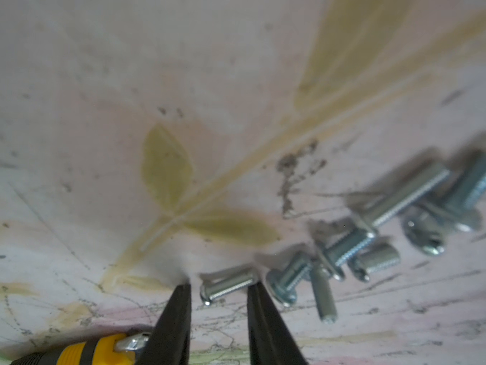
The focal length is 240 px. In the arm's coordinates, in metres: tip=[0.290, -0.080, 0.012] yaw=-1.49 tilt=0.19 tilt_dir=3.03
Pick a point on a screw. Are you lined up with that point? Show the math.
Screw: pixel (246, 278)
Spot straight below the gripper: (219, 298)
Offset right in the picture ≈ 0.010 m
Offset up in the picture ≈ 0.011 m
Picture right, in the arm's axes = (cos(yaw), sin(yaw)) = (cos(-1.49), sin(-1.49)) = (0.081, -0.997)
Picture up, in the arm's axes = (-sin(yaw), cos(yaw)) = (0.997, 0.081)
Move = offset right * picture right + offset up * picture up = 0.010 * (0.081, -0.997) + 0.011 * (0.997, 0.081) = (0.012, -0.009) m
Target = tip + move = (0.290, -0.080) + (0.012, -0.009) = (0.302, -0.089) m
Length of the move = sqrt(0.012^2 + (-0.009)^2) = 0.015 m
Lined up (within 0.02 m)? 0.015 < 0.02, so yes
